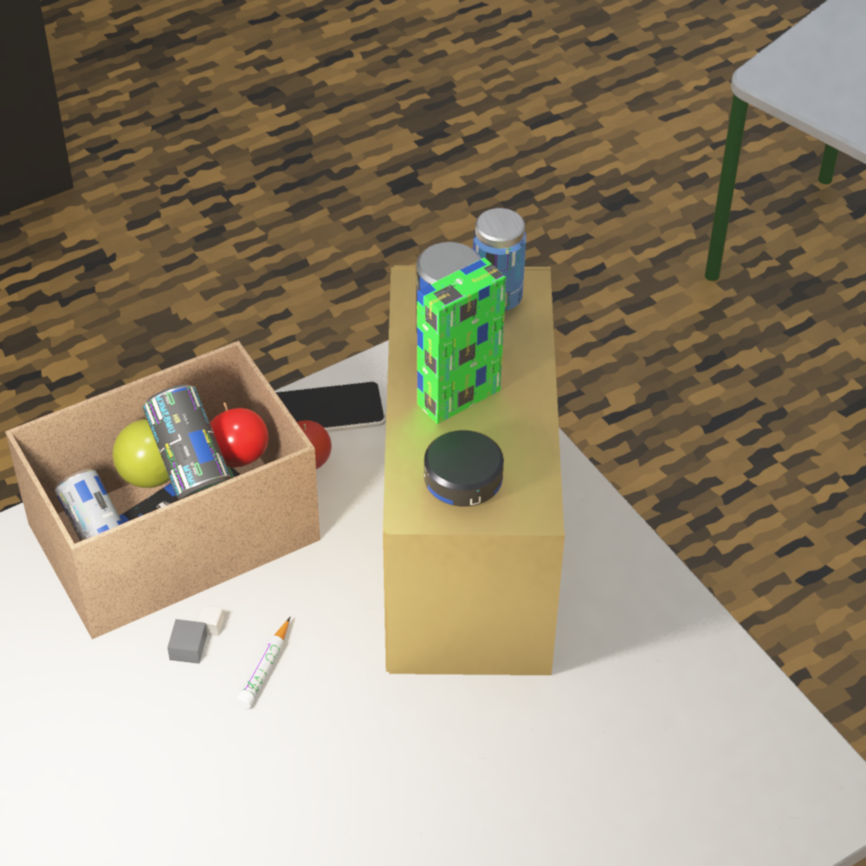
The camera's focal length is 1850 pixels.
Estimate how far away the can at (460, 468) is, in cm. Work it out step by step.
Real size: about 8.3 cm
Opposite edges: (423, 468), (502, 468)
Size in the image = 502 - 423 = 79 px
Distance = focal length * real size / size in the image = 1850 * 8.3 / 79 = 194.4 cm
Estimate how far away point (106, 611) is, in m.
2.130
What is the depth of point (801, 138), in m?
3.779
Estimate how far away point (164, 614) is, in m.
2.177
